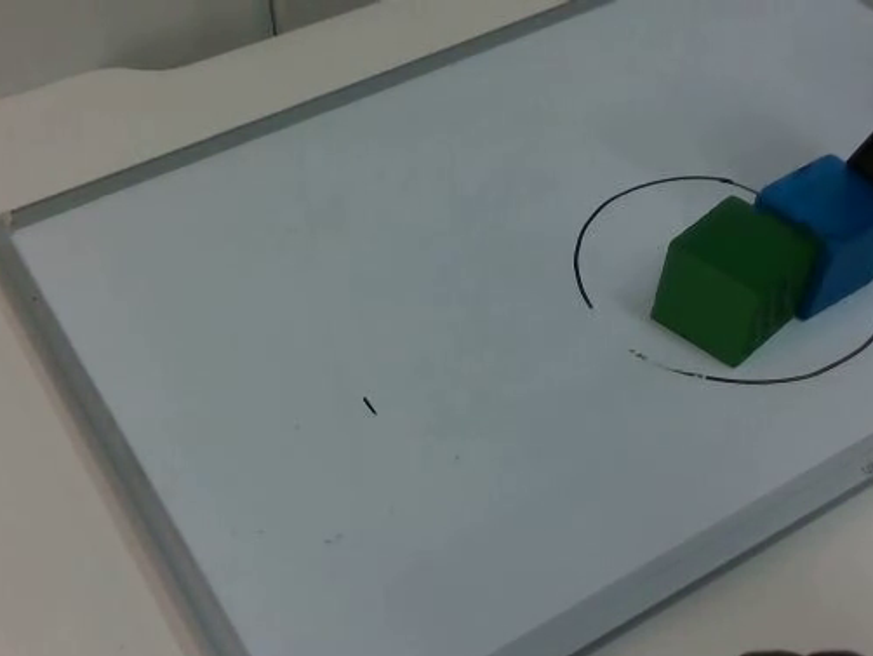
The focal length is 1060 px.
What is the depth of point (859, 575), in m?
0.439
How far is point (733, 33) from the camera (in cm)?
69.6
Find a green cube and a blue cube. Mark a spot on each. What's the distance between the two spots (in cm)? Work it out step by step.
Green cube: at (738, 268), depth ≈ 48.5 cm
Blue cube: at (854, 218), depth ≈ 49.9 cm
Difference across the image ≈ 6.4 cm
Depth difference = 49.9 - 48.5 = 1.4 cm
Straight-line distance = √(difference across the image² + depth difference²) = √(6.4² + 1.4²) = 6.6 cm
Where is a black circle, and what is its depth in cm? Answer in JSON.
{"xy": [687, 178], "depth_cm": 60.4}
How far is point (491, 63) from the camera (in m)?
0.686
